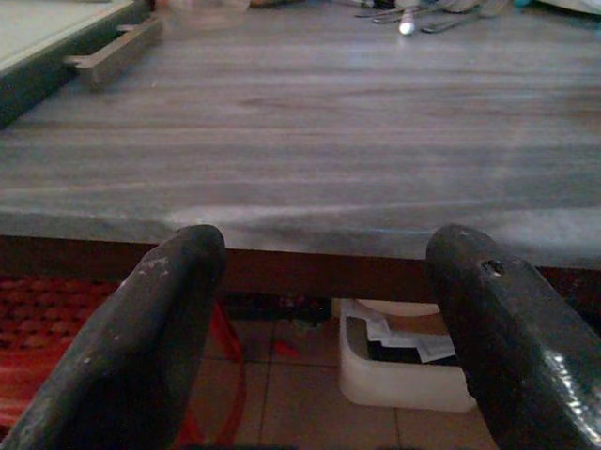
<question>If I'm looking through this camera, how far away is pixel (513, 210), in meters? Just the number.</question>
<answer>0.161</answer>
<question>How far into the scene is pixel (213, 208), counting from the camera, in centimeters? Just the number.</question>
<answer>15.8</answer>
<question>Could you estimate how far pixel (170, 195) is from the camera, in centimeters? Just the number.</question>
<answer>16.4</answer>
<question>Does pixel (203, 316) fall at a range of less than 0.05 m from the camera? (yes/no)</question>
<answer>no</answer>
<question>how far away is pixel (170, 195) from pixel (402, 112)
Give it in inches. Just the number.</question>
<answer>5.8</answer>
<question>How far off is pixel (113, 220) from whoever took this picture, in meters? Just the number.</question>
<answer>0.153</answer>
